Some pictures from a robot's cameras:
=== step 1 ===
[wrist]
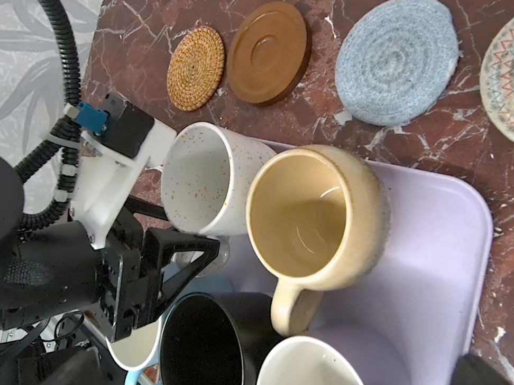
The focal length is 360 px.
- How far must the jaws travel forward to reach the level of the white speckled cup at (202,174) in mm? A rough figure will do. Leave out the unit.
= 246
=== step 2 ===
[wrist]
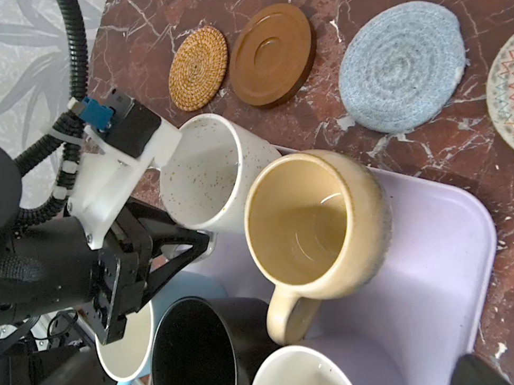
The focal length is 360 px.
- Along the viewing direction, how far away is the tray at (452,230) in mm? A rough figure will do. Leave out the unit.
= 263
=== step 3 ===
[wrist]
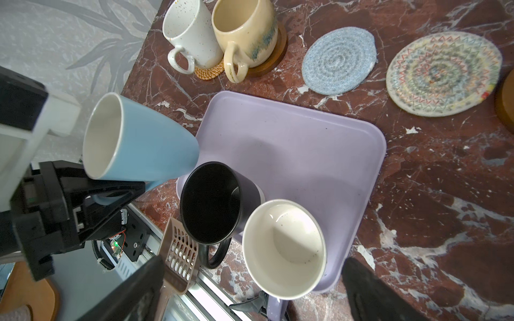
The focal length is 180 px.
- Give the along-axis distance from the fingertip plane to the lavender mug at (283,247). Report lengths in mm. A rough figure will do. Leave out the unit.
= 115
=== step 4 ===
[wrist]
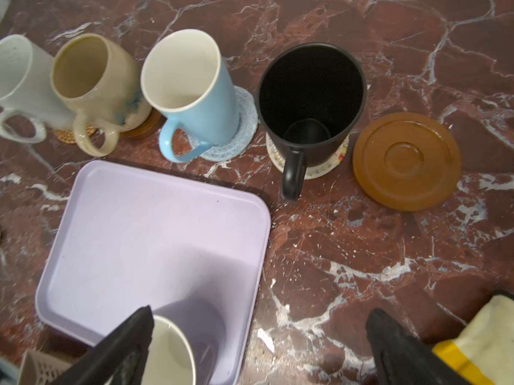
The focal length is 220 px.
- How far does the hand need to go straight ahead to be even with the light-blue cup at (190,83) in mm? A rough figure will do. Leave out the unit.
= 236
